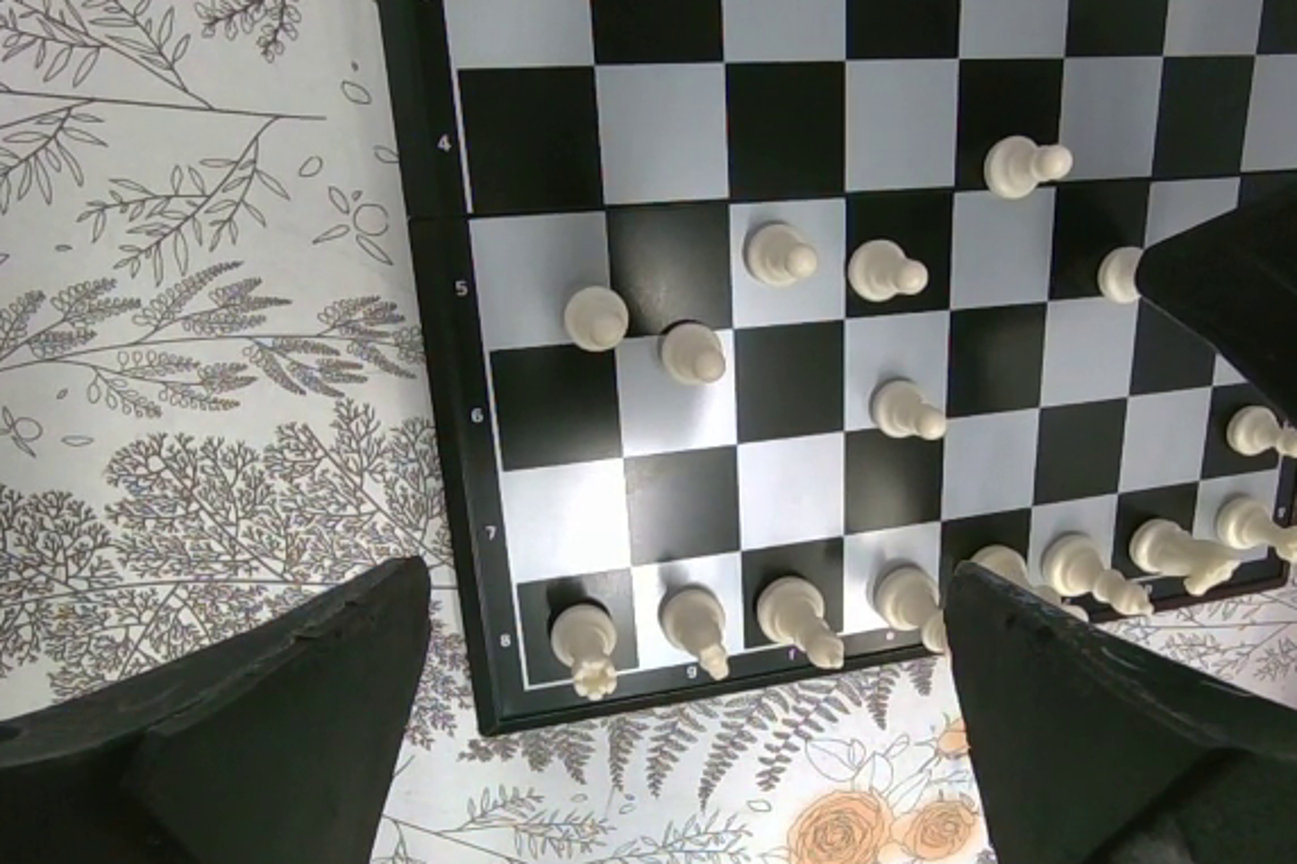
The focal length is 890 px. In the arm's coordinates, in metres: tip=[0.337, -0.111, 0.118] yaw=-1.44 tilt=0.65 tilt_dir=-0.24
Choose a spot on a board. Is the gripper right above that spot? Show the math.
Board: at (626, 94)
Where the gripper would land: (594, 453)
Gap right in the image ≈ 0.009 m
Gap up in the image ≈ 0.088 m
Image right, in the arm's axes = (cos(yaw), sin(yaw)) = (cos(-1.44), sin(-1.44)) = (0.130, -0.991)
Image up, in the arm's axes = (-sin(yaw), cos(yaw)) = (0.991, 0.130)
Move = gap right × image right + gap up × image up = 0.009 × (0.130, -0.991) + 0.088 × (0.991, 0.130) = (0.088, 0.003) m
Goal = tip + move = (0.337, -0.111) + (0.088, 0.003) = (0.425, -0.108) m
Length of the move = √(0.088² + 0.003²) = 0.088 m
Lined up (within 0.02 m)? 0.088 ≥ 0.02, so no
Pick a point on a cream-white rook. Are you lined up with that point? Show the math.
Cream-white rook: at (586, 638)
Where the gripper would land: (594, 453)
Gap right in the image ≈ -0.005 m
Gap up in the image ≈ -0.049 m
Image right, in the arm's axes = (cos(yaw), sin(yaw)) = (cos(-1.44), sin(-1.44)) = (0.130, -0.991)
Image up, in the arm's axes = (-sin(yaw), cos(yaw)) = (0.991, 0.130)
Move = gap right × image right + gap up × image up = -0.005 × (0.130, -0.991) + (-0.049) × (0.991, 0.130) = (-0.049, -0.001) m
Goal = tip + move = (0.337, -0.111) + (-0.049, -0.001) = (0.288, -0.112) m
Length of the move = √((-0.049)² + (-0.001)²) = 0.049 m
Lined up (within 0.02 m)? 0.049 ≥ 0.02, so no
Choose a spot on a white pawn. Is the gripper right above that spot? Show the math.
White pawn: at (1019, 164)
Where the gripper would land: (594, 453)
Gap right in the image ≈ 0.112 m
Gap up in the image ≈ 0.074 m
Image right, in the arm's axes = (cos(yaw), sin(yaw)) = (cos(-1.44), sin(-1.44)) = (0.130, -0.991)
Image up, in the arm's axes = (-sin(yaw), cos(yaw)) = (0.991, 0.130)
Move = gap right × image right + gap up × image up = 0.112 × (0.130, -0.991) + 0.074 × (0.991, 0.130) = (0.088, -0.101) m
Goal = tip + move = (0.337, -0.111) + (0.088, -0.101) = (0.425, -0.212) m
Length of the move = √(0.088² + (-0.101)²) = 0.134 m
Lined up (within 0.02 m)? 0.134 ≥ 0.02, so no
